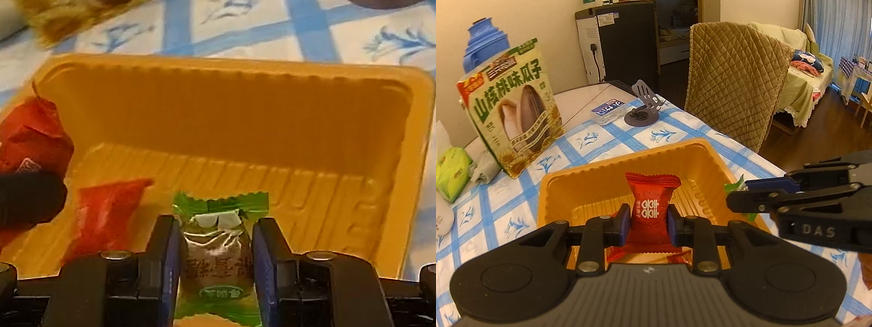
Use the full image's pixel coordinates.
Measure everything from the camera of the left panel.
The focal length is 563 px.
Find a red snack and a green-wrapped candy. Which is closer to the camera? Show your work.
Red snack: at (105, 212), depth ≈ 31.8 cm
Green-wrapped candy: at (218, 253), depth ≈ 13.0 cm
Depths: 13.0 < 31.8
Closer to the camera: green-wrapped candy
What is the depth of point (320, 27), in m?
0.46
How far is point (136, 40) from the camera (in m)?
0.52
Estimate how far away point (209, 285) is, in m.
0.13
